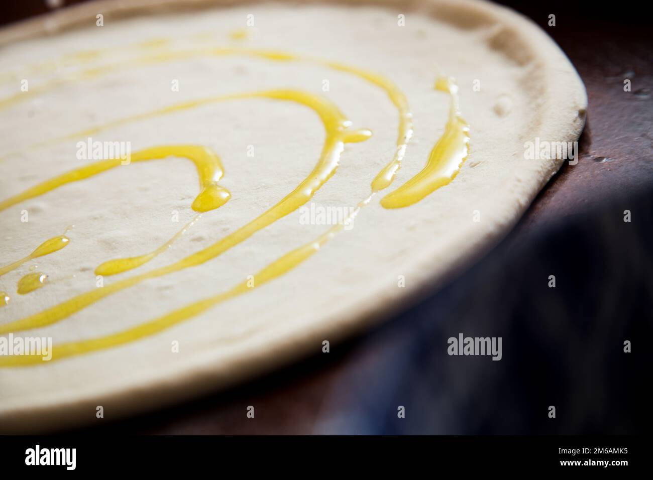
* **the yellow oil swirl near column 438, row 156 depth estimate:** 13 inches.
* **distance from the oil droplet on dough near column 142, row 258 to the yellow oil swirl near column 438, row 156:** 4 inches.
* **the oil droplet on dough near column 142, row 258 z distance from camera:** 12 inches.
